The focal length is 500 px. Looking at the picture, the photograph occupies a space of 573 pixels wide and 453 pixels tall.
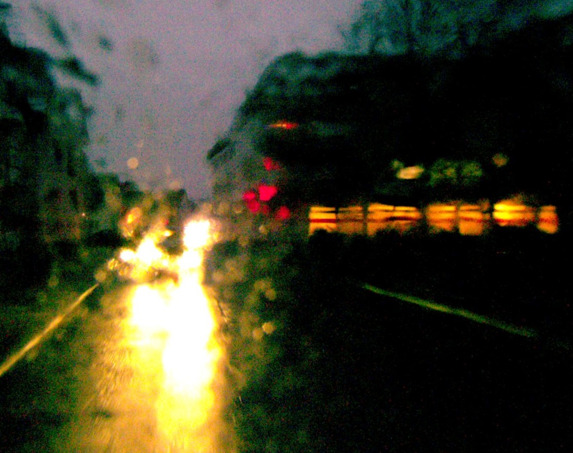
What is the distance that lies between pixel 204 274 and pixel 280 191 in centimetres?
1631

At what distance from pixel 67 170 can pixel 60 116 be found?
2651 mm

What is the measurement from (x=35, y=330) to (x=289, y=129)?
35.7 meters

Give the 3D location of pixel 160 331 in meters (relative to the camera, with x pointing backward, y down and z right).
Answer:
(-7.71, 1.69, -2.01)

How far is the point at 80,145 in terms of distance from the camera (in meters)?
25.1

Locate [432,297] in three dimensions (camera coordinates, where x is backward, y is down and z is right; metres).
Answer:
(-9.83, 1.31, 2.63)

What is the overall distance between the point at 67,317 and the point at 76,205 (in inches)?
674

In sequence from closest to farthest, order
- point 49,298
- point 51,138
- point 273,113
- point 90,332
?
1. point 90,332
2. point 49,298
3. point 51,138
4. point 273,113

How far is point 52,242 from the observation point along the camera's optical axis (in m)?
20.2

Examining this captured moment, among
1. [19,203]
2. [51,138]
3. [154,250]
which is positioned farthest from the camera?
[51,138]

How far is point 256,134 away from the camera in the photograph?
118ft

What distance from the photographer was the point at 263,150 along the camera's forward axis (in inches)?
1360

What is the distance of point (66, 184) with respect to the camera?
22.4 metres

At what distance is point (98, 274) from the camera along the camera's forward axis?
16.9 m

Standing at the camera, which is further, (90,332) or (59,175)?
(59,175)

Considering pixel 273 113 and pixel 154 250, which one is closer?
pixel 154 250

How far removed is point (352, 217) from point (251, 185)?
7.69m

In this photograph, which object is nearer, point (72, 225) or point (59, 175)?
point (59, 175)

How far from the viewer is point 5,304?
32.1ft

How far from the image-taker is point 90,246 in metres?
27.2

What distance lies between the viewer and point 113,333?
24.8 ft

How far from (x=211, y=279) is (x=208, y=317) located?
593 centimetres

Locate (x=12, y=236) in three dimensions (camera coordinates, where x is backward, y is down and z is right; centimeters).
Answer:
(-1635, 36, -978)
